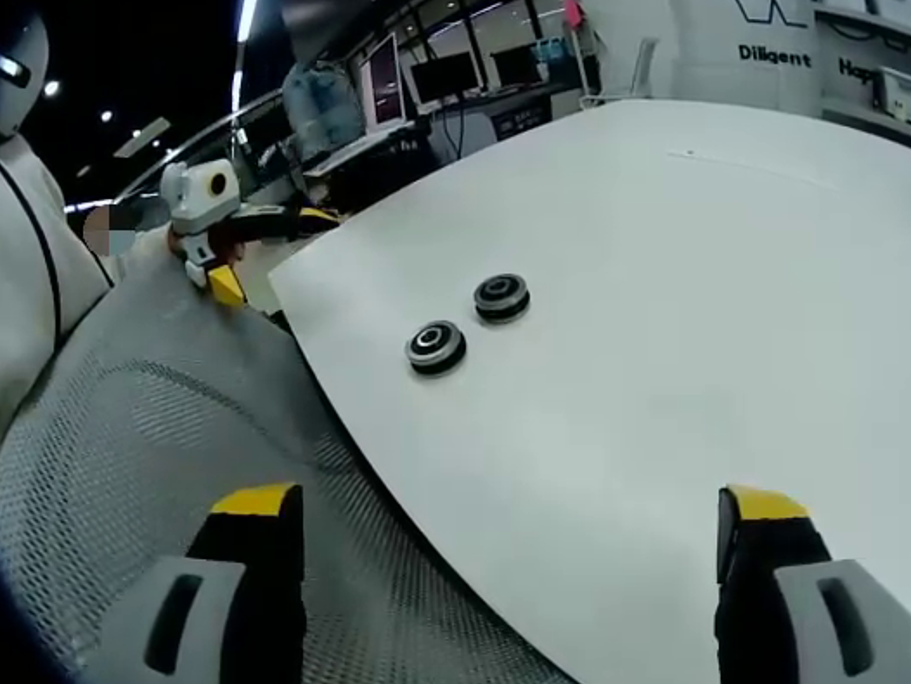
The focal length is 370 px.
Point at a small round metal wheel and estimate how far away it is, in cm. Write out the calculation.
Pixel: (439, 345)
Endpoints: (411, 365), (460, 332)
Apparent span = √((460 - 411)² + (365 - 332)²) = 59 px
Actual span ≈ 4.1 cm
Distance = focal length × actual span / apparent span = 370 × 4.1 / 59 = 25.7 cm
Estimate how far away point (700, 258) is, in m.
0.276
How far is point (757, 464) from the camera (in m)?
0.139
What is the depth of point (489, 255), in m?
0.372
